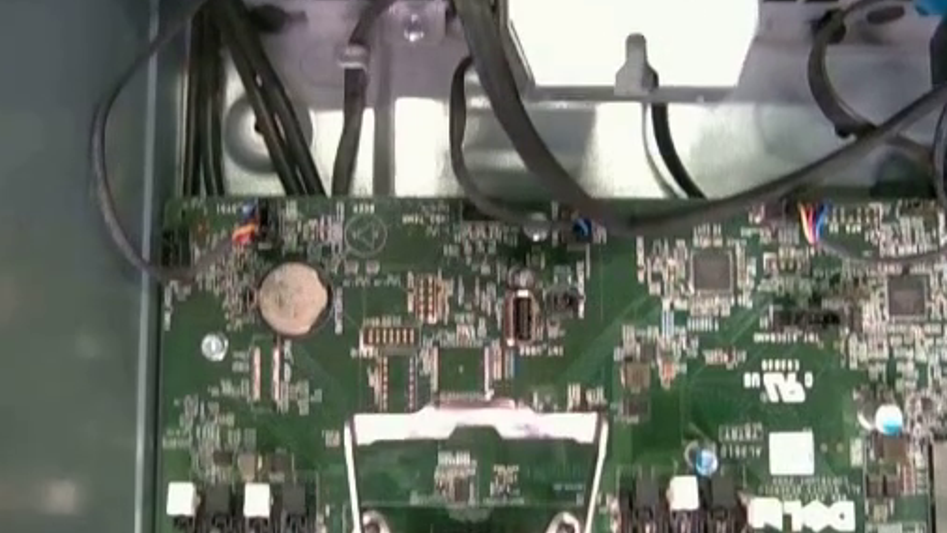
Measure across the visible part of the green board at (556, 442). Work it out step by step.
Physical span ≈ 22.5 cm
Edge pixels: (159, 431), (928, 453)
Span in the image = √((928 − 159)² + (453 − 431)²) = 769 px
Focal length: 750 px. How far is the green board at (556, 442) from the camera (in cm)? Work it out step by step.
Distance from the camera = focal length × physical span ÷ span in the image = 750 × 22.5 ÷ 769 = 21.9 cm
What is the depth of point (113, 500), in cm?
19.3
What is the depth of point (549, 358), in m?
0.22
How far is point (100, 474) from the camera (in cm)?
18.6
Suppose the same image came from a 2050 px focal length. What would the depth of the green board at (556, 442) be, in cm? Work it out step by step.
Distance from the camera = focal length × physical span ÷ span in the image = 2050 × 22.5 ÷ 769 = 60.0 cm
